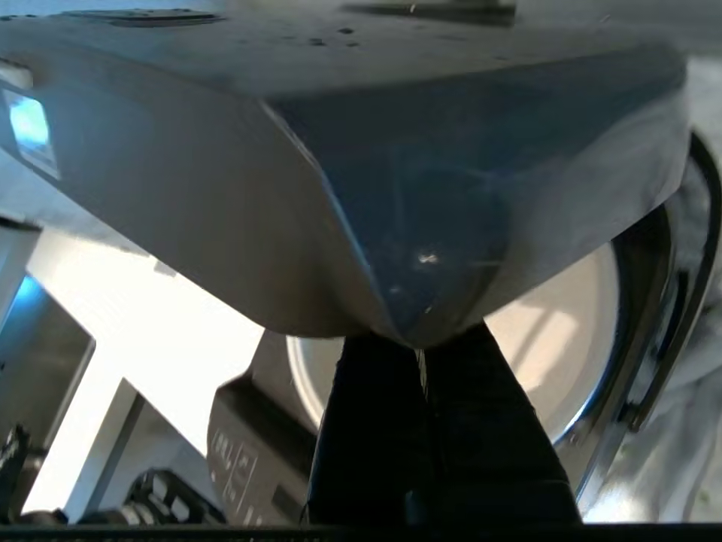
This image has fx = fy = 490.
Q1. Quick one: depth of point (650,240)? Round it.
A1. ~24 cm

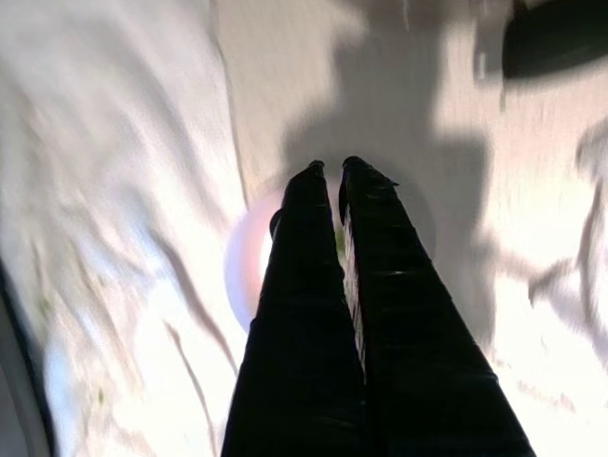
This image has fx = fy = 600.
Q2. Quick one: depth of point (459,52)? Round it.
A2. ~36 cm

